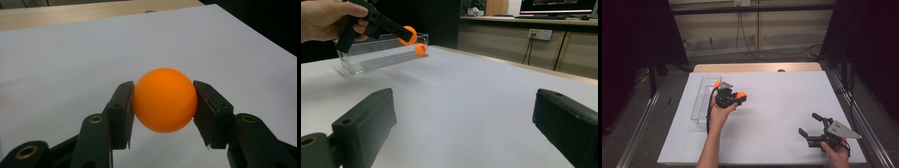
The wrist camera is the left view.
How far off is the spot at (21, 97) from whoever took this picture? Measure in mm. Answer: It's 175 millimeters away.
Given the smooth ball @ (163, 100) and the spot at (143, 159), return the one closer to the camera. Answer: That would be the smooth ball @ (163, 100).
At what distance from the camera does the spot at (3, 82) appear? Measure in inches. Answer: It's about 7.1 inches away.
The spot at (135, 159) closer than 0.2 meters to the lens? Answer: Yes
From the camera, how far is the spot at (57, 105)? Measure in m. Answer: Its depth is about 0.179 meters.
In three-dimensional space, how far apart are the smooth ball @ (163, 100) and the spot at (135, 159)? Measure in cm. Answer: About 11.8 centimeters.
